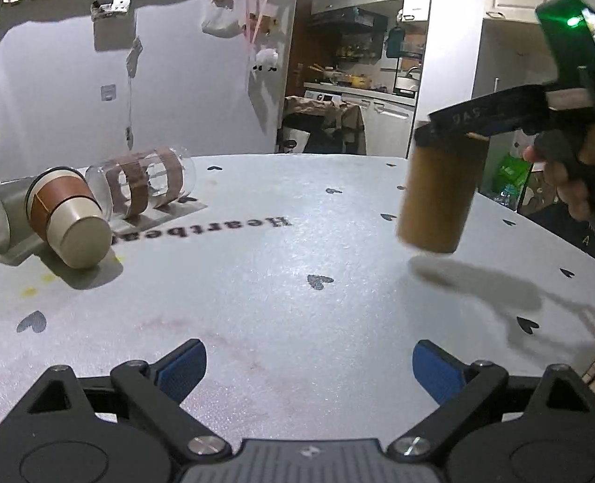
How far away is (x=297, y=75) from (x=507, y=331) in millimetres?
3552

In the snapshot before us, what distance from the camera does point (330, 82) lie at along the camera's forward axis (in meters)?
3.07

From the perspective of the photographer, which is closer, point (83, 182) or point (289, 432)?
point (289, 432)

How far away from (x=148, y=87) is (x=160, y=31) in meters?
0.21

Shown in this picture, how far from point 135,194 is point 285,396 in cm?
29.7

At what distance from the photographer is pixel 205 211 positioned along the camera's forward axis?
1.468 feet

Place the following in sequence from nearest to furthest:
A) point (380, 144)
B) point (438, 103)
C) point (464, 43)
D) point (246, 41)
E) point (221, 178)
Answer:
1. point (221, 178)
2. point (246, 41)
3. point (464, 43)
4. point (438, 103)
5. point (380, 144)

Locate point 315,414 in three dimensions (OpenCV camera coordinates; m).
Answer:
(0.010, 0.102, 0.190)

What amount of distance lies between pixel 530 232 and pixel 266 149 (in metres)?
1.08

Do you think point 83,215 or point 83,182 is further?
point 83,182

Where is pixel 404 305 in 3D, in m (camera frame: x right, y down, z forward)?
(0.096, 0.057, 0.300)

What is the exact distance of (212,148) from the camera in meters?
1.29

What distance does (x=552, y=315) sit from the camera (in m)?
0.30

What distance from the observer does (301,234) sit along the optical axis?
40.8cm

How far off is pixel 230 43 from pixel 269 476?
135.1 cm

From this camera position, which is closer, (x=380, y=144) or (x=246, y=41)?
(x=246, y=41)

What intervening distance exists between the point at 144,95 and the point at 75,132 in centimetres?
28.5

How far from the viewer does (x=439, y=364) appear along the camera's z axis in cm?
11.4

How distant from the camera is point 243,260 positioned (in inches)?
13.50

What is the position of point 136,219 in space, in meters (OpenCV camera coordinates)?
(-0.202, -0.030, 0.406)

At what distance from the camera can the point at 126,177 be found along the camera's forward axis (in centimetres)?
36.6

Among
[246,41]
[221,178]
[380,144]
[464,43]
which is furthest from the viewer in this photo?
[380,144]

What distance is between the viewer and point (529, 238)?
0.50 metres
